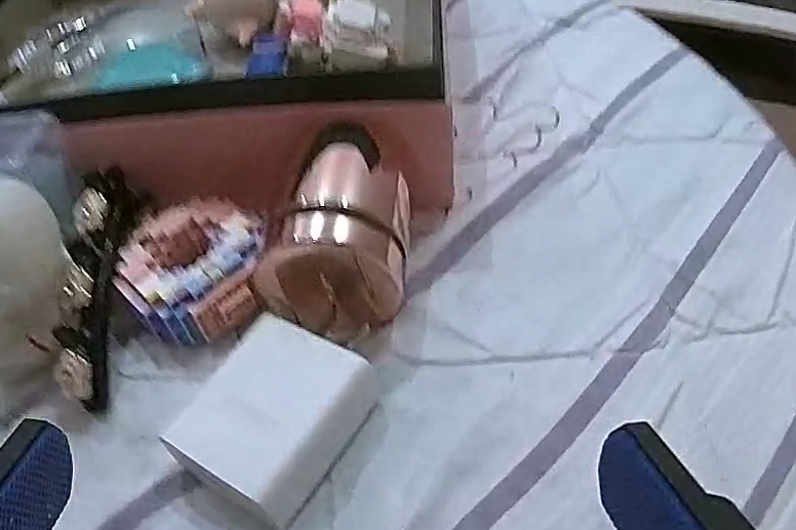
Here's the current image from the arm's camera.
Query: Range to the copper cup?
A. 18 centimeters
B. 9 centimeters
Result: A
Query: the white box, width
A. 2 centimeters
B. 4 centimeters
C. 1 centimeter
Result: B
